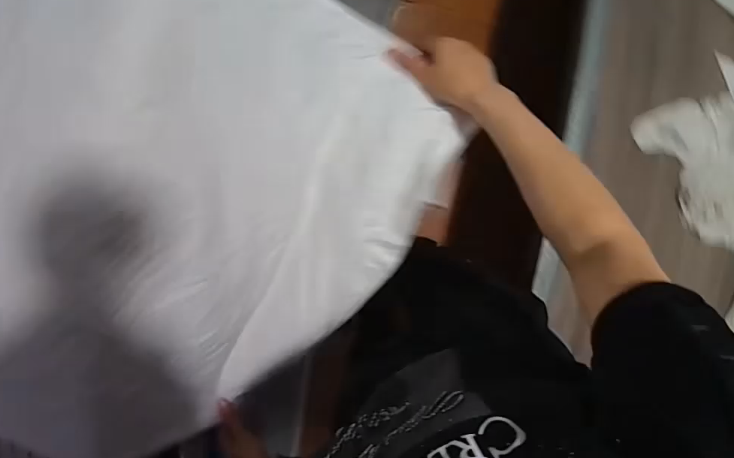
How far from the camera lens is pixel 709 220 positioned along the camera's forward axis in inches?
29.95

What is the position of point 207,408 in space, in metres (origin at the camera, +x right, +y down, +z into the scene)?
(-0.206, 0.218, 0.523)

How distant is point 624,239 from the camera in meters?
0.331

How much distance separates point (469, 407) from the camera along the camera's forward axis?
26.9cm

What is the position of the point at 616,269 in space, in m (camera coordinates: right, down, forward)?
(0.195, 0.031, 0.327)

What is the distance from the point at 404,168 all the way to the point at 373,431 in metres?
0.289

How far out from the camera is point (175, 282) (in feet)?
1.376

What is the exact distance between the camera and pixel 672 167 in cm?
77.4

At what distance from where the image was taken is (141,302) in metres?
0.382

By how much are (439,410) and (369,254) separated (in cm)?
27.3

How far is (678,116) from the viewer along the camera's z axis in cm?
75.5

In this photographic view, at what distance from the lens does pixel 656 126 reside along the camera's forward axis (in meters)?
0.765

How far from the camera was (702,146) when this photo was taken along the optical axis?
754 mm

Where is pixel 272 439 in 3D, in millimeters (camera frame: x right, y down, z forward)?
(-143, 294, 602)
